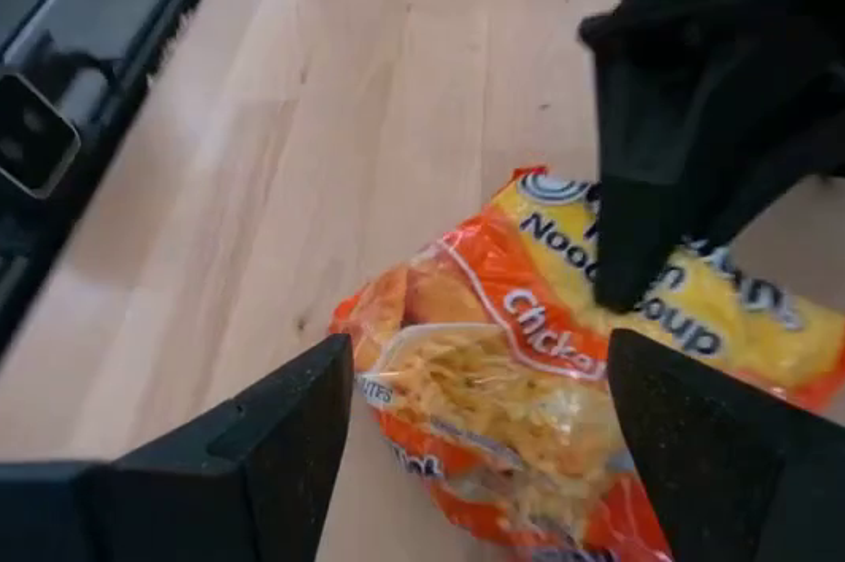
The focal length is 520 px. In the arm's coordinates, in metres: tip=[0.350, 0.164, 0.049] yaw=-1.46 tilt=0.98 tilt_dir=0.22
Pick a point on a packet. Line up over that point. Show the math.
Packet: at (478, 326)
Where the gripper would land: (488, 400)
Gap right in the image ≈ -0.001 m
Gap up in the image ≈ 0.019 m
Image right, in the arm's axes = (cos(yaw), sin(yaw)) = (cos(-1.46), sin(-1.46)) = (0.111, -0.994)
Image up, in the arm's axes = (-sin(yaw), cos(yaw)) = (0.994, 0.111)
Move = gap right × image right + gap up × image up = -0.001 × (0.111, -0.994) + 0.019 × (0.994, 0.111) = (0.019, 0.003) m
Goal = tip + move = (0.350, 0.164) + (0.019, 0.003) = (0.369, 0.167) m
Distance to move = √(0.019² + 0.003²) = 0.019 m
Lined up before the move (within 0.02 m)? 0.019 < 0.02, so yes
